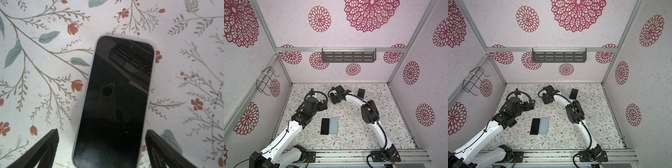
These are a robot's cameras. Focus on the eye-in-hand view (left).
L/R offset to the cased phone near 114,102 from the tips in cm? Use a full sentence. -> Taken left-right from the claw, the cased phone near 114,102 is located 1.5 cm right.
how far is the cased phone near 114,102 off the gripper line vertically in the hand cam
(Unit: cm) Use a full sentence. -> From the hand camera's perspective, the cased phone near 114,102 is offset from the gripper centerline by 1.9 cm up.
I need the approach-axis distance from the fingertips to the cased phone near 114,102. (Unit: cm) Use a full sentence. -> Only counting the approach direction, the cased phone near 114,102 is forward of the fingertip plane by 2.5 cm.
